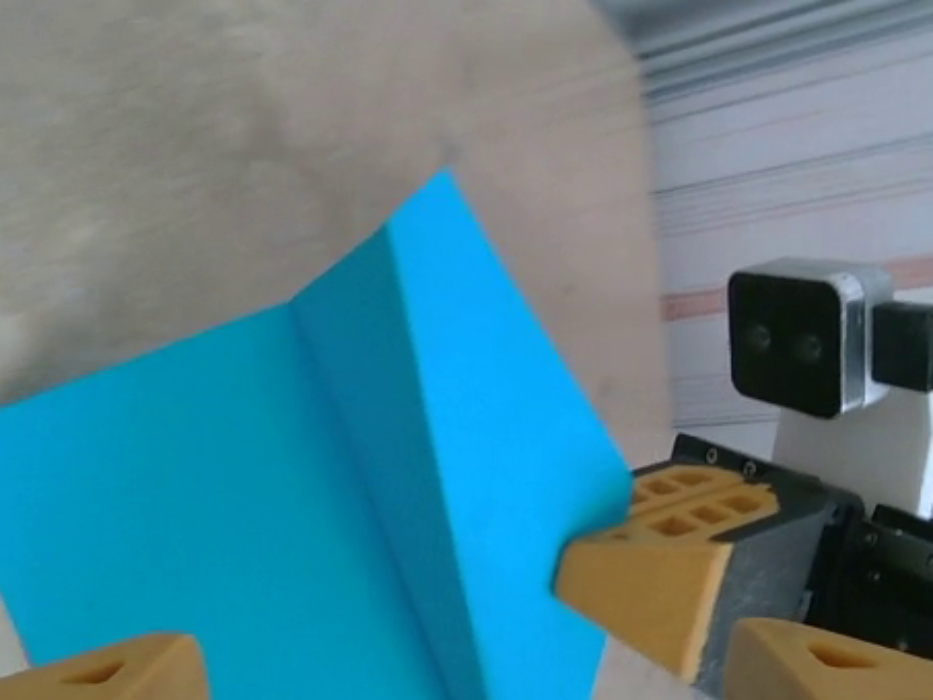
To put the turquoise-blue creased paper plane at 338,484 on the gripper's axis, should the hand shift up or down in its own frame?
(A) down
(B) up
A
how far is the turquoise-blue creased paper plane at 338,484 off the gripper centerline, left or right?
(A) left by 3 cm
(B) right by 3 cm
A
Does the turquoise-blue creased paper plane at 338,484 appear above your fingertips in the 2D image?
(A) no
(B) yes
B
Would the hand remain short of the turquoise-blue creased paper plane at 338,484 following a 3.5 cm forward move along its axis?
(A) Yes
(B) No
A
